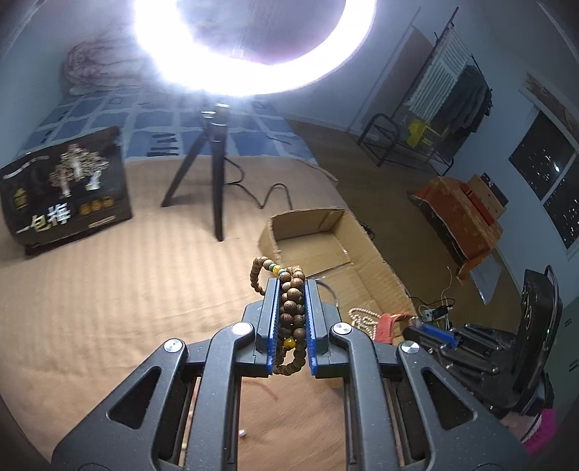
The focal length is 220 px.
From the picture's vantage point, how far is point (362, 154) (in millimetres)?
1757

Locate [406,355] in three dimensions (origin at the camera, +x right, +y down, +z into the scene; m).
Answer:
(0.040, 0.043, 0.060)

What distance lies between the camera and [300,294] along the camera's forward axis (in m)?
0.113

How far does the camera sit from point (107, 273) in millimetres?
230

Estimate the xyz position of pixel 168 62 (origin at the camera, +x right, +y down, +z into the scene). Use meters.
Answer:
(-0.126, -0.172, 0.157)

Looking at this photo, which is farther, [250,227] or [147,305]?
[250,227]

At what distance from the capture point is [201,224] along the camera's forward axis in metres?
0.350

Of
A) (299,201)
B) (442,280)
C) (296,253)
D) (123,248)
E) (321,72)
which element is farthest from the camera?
(442,280)

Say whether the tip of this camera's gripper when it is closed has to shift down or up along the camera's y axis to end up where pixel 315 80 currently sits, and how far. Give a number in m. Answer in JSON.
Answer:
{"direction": "up", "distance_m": 0.217}

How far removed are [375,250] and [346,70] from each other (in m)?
1.747

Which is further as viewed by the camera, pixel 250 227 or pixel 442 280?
pixel 442 280

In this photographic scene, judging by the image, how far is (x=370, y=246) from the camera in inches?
14.61

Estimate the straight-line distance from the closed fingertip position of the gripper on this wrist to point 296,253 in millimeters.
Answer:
242

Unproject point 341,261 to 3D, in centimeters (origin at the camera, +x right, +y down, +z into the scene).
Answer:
(9.3, 5.7, 39.7)

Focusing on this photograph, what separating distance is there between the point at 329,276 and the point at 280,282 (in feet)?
0.864

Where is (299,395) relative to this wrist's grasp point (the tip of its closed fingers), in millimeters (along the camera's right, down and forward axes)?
(13, 177, 99)

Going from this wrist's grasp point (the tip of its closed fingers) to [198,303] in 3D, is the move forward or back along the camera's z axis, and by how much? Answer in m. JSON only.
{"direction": "forward", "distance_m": 0.134}

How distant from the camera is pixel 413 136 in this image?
176.1 cm

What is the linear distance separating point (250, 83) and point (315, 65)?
0.261 ft

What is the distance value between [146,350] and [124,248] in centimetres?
15.3

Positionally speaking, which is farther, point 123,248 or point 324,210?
point 324,210

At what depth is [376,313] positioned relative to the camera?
34.5 cm

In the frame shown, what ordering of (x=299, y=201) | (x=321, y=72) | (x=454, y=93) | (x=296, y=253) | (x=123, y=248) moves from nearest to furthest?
1. (x=321, y=72)
2. (x=123, y=248)
3. (x=296, y=253)
4. (x=299, y=201)
5. (x=454, y=93)

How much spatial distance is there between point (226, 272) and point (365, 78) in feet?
6.582

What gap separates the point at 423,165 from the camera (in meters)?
2.481

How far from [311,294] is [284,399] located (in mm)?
215

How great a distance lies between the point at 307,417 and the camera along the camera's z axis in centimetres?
21.0
